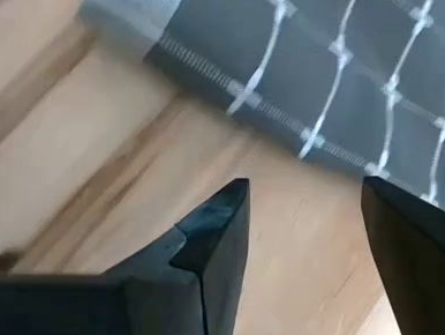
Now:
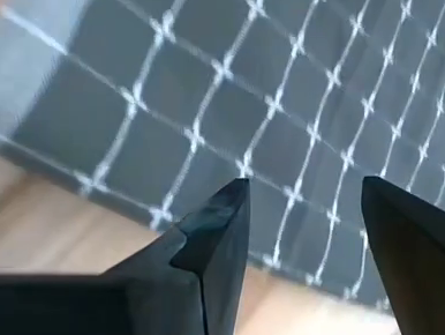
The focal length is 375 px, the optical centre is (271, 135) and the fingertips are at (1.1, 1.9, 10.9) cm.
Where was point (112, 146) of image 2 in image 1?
[265, 54]
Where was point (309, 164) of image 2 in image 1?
out of view
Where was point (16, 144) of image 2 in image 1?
[171, 42]
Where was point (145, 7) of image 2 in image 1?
out of view
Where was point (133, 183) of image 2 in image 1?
[284, 100]
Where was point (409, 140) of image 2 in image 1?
out of view
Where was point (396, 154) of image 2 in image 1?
out of view
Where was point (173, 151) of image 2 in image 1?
[322, 69]
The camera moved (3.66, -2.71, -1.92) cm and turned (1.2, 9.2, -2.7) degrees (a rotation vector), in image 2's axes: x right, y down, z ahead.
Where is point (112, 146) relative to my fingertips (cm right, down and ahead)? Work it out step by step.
In image 1: (265, 54)
Lens distortion: small
Without the rotation = (265, 54) rotated by (-1.2, -9.2, 2.7) degrees = (208, 59)
Parallax in x = 208 - 112 = 96 px
Pixels from centre = 208 - 271 = -63 px
Depth = (focal length * move right - pixels from centre * move ahead) / parallax = (375 * 3.66 - (-63) * (-1.92)) / 96 = (1372.5 - 120.96) / 96 = 1251.54 / 96 = 13.0 cm
Right of the camera = (x - centre x) * depth / focal length = (112 - 271) * 13.0 / 375 = -5.5 cm
Down from the camera = (y - centre y) * depth / focal length = (146 - 135) * 13.0 / 375 = 0.4 cm
Offset = (right, down, depth) - fingertips = (-5.5, 0.4, 13.0) - (1.1, 1.9, 10.9) = (-6.6, -1.5, 2.1) cm
Is that point where the fingertips would close? no
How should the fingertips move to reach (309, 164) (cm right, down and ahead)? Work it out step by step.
In image 1: out of view, so can't triangulate
Depth by eye ~ 19.4 cm
Right of the camera = (x - centre x) * depth / focal length = (309 - 271) * 19.4 / 375 = 2.0 cm
Down from the camera = (y - centre y) * depth / focal length = (164 - 135) * 19.4 / 375 = 1.5 cm
Offset = (right, down, depth) - fingertips = (2.0, 1.5, 19.4) - (1.1, 1.9, 10.9) = (0.9, -0.4, 8.5) cm
Is that point where the fingertips would close? no
